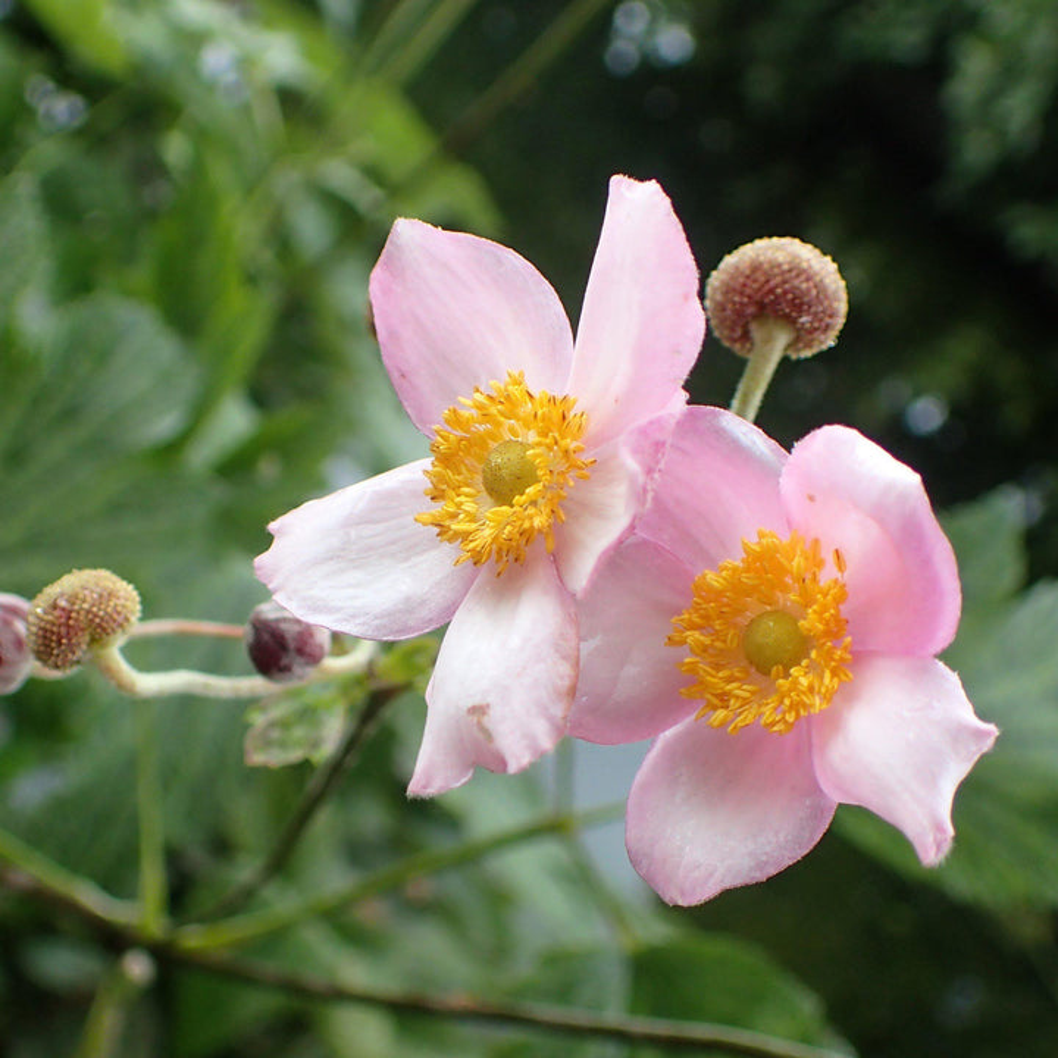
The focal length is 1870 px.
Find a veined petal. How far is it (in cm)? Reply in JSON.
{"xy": [635, 312], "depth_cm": 16.0}
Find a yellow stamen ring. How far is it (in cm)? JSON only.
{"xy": [766, 635], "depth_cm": 16.5}
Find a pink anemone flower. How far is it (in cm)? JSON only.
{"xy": [503, 472], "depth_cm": 17.0}
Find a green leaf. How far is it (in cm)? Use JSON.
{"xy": [725, 988], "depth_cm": 24.8}
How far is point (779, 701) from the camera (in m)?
0.16
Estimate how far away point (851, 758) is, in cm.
15.5
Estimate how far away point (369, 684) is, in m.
0.18
